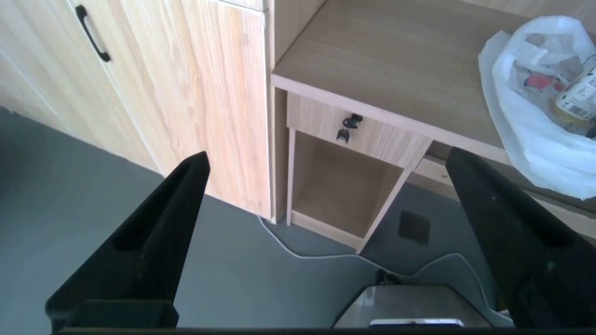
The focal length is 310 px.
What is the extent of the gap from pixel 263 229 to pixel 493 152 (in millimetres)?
827

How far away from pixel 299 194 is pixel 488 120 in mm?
646

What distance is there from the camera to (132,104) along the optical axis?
0.798 meters

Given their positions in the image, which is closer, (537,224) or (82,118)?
(537,224)

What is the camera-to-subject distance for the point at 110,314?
0.065m

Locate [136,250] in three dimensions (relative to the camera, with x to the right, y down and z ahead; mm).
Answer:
(-44, 20, 82)

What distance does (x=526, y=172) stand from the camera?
1.544ft

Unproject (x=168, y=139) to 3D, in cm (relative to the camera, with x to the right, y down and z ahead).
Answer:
(-38.1, -10.4, 86.6)

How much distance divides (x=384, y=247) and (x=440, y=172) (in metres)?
0.596

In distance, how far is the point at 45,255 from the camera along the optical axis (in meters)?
1.044

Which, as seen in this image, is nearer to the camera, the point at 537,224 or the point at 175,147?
the point at 537,224

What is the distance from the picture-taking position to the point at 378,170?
1.149m

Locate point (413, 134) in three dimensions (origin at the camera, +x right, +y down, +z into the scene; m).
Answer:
(0.198, -0.073, 0.544)

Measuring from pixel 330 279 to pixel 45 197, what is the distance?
3.724 ft

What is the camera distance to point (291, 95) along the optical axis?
1.885ft

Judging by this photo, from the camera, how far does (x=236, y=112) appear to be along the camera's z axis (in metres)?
0.660

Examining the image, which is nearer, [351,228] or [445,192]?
[351,228]

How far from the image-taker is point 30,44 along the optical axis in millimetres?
763

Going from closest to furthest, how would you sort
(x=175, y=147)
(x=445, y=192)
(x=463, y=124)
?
(x=463, y=124) < (x=175, y=147) < (x=445, y=192)

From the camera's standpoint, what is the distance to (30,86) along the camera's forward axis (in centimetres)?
94.8

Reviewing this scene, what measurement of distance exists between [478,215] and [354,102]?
43.5cm

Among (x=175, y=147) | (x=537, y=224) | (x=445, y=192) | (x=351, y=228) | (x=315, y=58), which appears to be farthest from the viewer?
(x=445, y=192)

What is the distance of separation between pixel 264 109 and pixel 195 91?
0.545 ft
